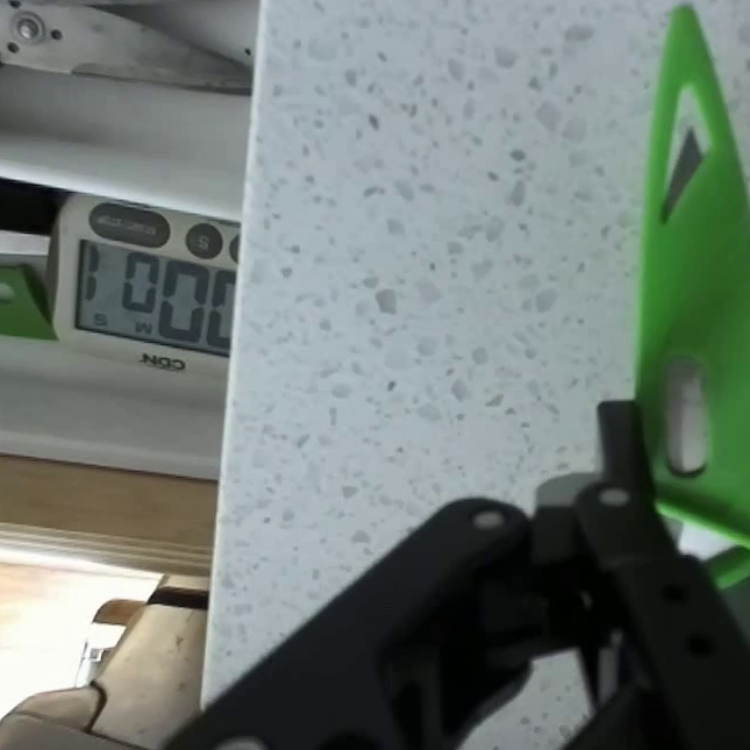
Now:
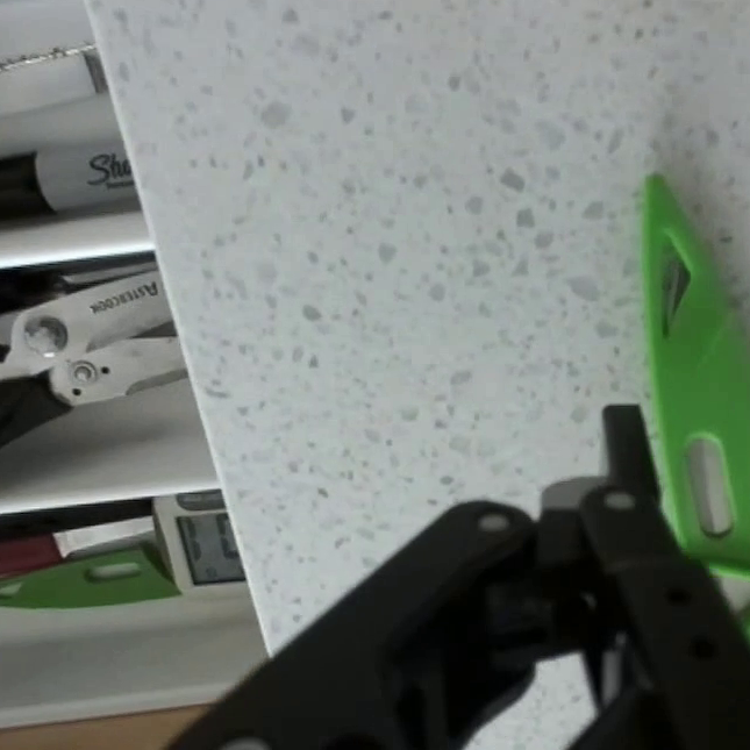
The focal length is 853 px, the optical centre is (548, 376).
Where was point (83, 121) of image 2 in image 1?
out of view
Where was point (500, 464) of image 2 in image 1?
[583, 156]
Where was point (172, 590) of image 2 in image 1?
[46, 331]
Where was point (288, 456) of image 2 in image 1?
[351, 62]
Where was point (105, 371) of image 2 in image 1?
[55, 36]
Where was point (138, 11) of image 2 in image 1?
out of view
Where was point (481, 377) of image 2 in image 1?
[600, 42]
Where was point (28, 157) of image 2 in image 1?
out of view
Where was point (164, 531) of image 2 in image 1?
[60, 256]
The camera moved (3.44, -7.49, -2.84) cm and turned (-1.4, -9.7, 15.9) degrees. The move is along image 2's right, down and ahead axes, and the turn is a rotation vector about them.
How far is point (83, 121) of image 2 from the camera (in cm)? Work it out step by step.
In image 1: out of view, so can't triangulate
Depth by eye ≈ 31.2 cm
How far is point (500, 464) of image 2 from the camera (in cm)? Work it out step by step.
In image 1: (583, 156)
Lens distortion: small
Corrected for the turn = (583, 156) rotated by (1.4, 9.7, -15.9) degrees = (662, 109)
Disparity in y = 109 − 464 = -355 px
Pixels from centre = 109 − 376 = -267 px
Depth = (focal length × move down − pixels from centre × move ahead) ÷ disparity = (853 × (-7.49) − (-267) × (-2.84)) ÷ (-355) = (-6388.97 − 758.28) ÷ (-355) = -7147.25 ÷ (-355) = 20.1 cm
